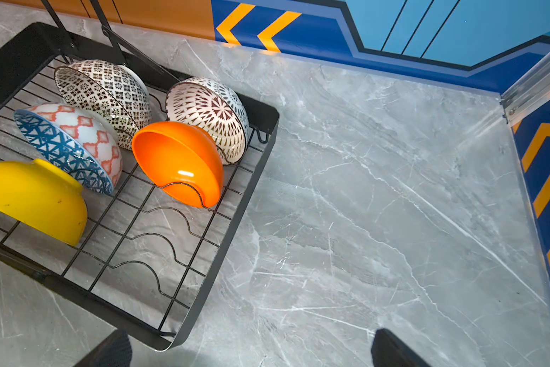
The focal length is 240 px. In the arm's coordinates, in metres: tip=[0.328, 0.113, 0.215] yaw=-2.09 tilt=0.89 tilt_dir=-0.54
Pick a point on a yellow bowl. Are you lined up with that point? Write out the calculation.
Yellow bowl: at (33, 192)
Going straight down, the gripper lands at: (253, 330)
Offset right in the image ~ -0.213 m
Offset up in the image ~ 0.112 m
Image right, in the arm's axes = (cos(yaw), sin(yaw)) = (cos(-2.09), sin(-2.09)) = (-0.496, -0.868)
Image up, in the arm's axes = (-sin(yaw), cos(yaw)) = (0.868, -0.496)
Move = offset right * image right + offset up * image up = -0.213 * (-0.496, -0.868) + 0.112 * (0.868, -0.496) = (0.203, 0.129) m
New position = tip + move = (0.328, 0.113) + (0.203, 0.129) = (0.531, 0.242) m
Distance to move = sqrt(0.203**2 + 0.129**2) = 0.241 m
Lined up (within 0.02 m)? 0.241 >= 0.02, so no
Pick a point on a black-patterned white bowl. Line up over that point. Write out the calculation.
Black-patterned white bowl: at (203, 103)
Going straight down, the gripper lands at: (253, 330)
Offset right in the image ~ -0.060 m
Offset up in the image ~ 0.218 m
Image right, in the arm's axes = (cos(yaw), sin(yaw)) = (cos(-2.09), sin(-2.09)) = (-0.496, -0.868)
Image up, in the arm's axes = (-sin(yaw), cos(yaw)) = (0.868, -0.496)
Move = offset right * image right + offset up * image up = -0.060 * (-0.496, -0.868) + 0.218 * (0.868, -0.496) = (0.219, -0.056) m
New position = tip + move = (0.328, 0.113) + (0.219, -0.056) = (0.547, 0.057) m
Distance to move = sqrt(0.219**2 + (-0.056)**2) = 0.226 m
Lined up before moving (within 0.02 m)? 0.226 >= 0.02, so no
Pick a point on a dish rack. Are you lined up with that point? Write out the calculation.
Dish rack: at (141, 267)
Going straight down, the gripper lands at: (253, 330)
Offset right in the image ~ -0.143 m
Offset up in the image ~ 0.067 m
Image right, in the arm's axes = (cos(yaw), sin(yaw)) = (cos(-2.09), sin(-2.09)) = (-0.496, -0.868)
Image up, in the arm's axes = (-sin(yaw), cos(yaw)) = (0.868, -0.496)
Move = offset right * image right + offset up * image up = -0.143 * (-0.496, -0.868) + 0.067 * (0.868, -0.496) = (0.129, 0.091) m
New position = tip + move = (0.328, 0.113) + (0.129, 0.091) = (0.457, 0.204) m
Distance to move = sqrt(0.129**2 + 0.091**2) = 0.158 m
Lined up (within 0.02 m)? 0.158 >= 0.02, so no
